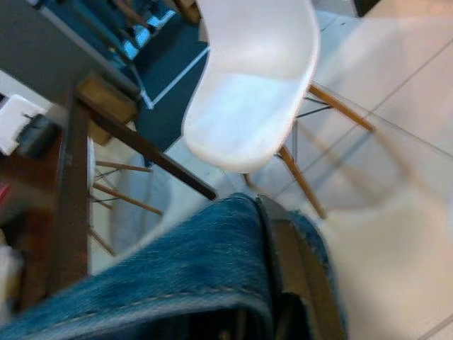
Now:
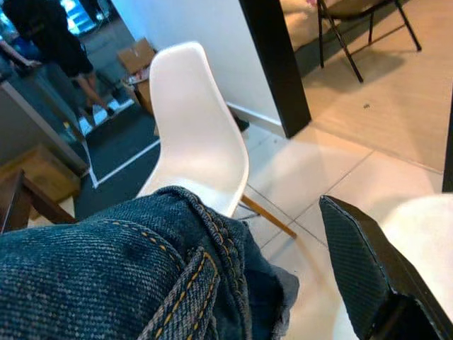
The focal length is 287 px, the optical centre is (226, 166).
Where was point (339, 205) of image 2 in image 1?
on the gripper
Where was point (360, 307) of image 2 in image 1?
on the gripper
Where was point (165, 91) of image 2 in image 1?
out of view
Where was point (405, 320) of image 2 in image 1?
on the gripper
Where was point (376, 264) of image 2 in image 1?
on the gripper
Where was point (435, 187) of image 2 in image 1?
out of view
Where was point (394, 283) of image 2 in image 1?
on the gripper
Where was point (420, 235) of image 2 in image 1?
out of view
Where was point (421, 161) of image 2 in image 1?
out of view
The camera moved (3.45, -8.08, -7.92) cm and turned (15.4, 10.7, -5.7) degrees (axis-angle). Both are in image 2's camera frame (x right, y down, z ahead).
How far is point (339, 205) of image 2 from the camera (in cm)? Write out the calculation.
Match in image 1: it moves with the camera, so can't triangulate
Depth by eye ≈ 9.9 cm
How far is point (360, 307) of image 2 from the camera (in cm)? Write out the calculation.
Match in image 1: it moves with the camera, so can't triangulate
Depth by eye ≈ 8.0 cm
